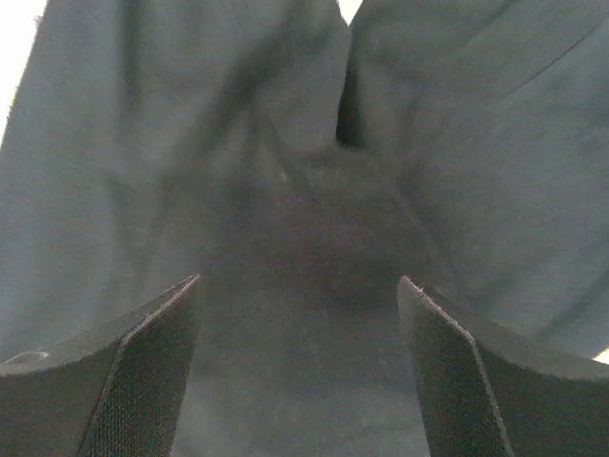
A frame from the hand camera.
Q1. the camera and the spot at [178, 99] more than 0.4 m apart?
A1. no

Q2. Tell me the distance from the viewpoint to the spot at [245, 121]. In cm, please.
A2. 16.6 cm

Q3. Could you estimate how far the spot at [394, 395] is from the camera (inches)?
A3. 7.4 in

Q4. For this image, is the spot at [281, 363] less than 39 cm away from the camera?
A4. yes

